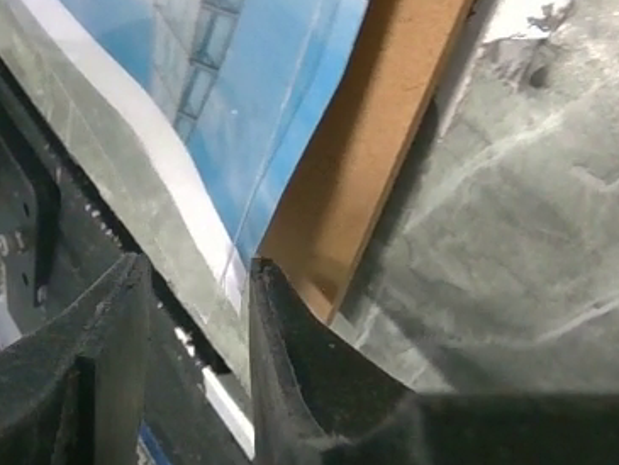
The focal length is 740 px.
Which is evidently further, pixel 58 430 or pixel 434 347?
pixel 434 347

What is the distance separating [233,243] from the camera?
184 millimetres

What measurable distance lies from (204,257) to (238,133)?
0.05 meters

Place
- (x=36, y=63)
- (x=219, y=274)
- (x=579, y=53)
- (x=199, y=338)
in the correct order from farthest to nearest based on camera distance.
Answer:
(x=36, y=63) → (x=199, y=338) → (x=219, y=274) → (x=579, y=53)

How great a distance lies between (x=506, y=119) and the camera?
0.387 feet

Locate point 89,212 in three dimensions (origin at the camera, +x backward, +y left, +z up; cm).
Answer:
(-26.1, 8.0, 0.7)

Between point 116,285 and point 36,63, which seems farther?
point 36,63

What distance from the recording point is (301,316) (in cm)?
10.8

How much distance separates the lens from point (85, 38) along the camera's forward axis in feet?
0.73

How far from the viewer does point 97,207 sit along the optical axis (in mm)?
257

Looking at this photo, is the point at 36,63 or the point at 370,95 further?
the point at 36,63

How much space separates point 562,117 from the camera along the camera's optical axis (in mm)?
111

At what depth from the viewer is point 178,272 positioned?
221 mm

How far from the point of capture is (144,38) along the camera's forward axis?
7.56 inches

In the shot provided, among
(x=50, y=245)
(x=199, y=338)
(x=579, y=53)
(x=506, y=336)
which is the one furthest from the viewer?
(x=50, y=245)

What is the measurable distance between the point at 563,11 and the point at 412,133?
3.3 centimetres

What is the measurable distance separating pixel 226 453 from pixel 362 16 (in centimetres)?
14.6

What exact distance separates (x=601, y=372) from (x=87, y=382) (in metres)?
0.08

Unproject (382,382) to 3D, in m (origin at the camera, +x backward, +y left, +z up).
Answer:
(-0.087, -0.008, -0.017)

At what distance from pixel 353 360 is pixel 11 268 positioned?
277 mm

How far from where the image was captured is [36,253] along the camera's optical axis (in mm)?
295

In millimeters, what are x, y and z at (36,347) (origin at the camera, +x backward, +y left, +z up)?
(-94, 36, -15)

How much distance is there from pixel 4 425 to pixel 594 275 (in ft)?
0.28
